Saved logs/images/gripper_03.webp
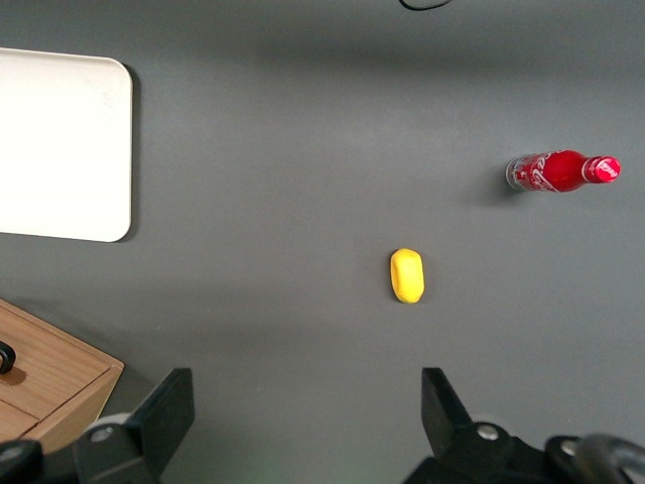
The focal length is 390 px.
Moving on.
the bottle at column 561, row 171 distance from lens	45 cm.
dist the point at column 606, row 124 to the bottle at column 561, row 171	20 cm.
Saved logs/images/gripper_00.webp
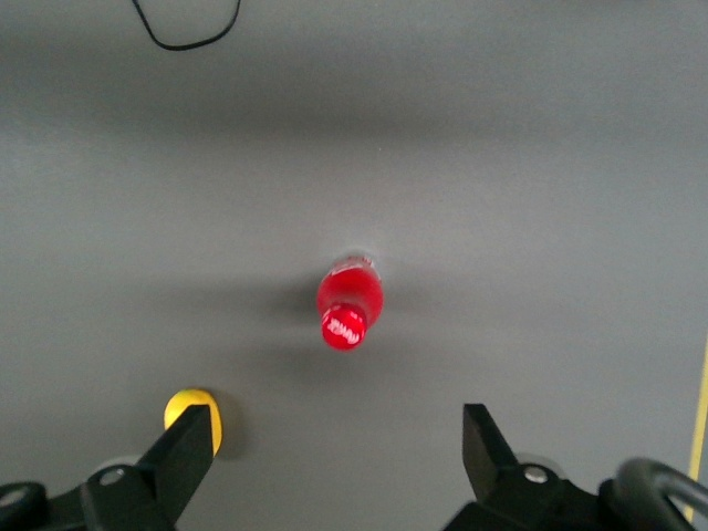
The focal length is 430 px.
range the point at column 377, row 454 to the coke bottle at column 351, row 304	27 cm.
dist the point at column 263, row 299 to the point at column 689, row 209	44 cm.
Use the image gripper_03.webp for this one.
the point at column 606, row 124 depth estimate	57 cm.
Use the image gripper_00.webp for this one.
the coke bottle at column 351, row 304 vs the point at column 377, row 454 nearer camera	The coke bottle at column 351, row 304.
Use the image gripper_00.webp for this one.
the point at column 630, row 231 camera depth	43 cm.
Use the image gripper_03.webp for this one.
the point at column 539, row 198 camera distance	58 cm.
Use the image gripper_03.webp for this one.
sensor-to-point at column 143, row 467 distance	8 cm.
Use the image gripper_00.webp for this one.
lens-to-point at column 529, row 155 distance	42 cm.
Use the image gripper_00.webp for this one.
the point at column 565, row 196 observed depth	42 cm.
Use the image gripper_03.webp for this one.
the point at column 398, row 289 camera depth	57 cm.
